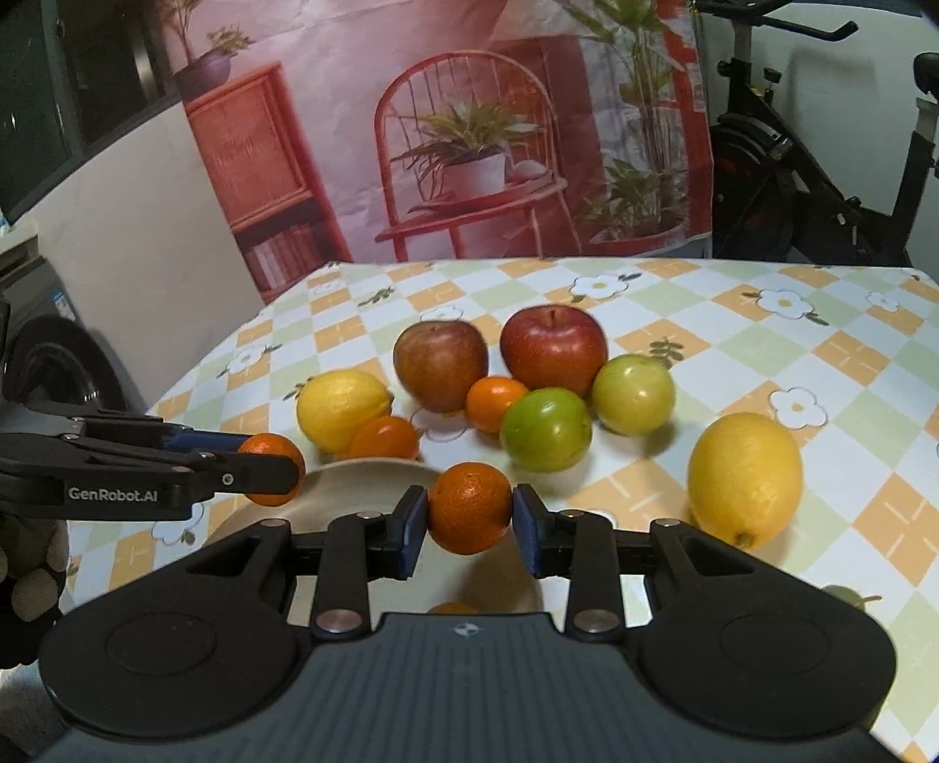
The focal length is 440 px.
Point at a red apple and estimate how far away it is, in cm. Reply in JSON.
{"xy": [552, 345], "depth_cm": 25.0}
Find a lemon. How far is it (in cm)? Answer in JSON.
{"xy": [745, 467], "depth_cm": 15.0}
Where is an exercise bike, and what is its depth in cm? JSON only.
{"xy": [767, 215], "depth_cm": 97.4}
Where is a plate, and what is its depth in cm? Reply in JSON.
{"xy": [490, 581], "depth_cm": 18.5}
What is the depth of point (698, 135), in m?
0.949
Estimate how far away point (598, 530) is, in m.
0.088
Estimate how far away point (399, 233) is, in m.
0.897
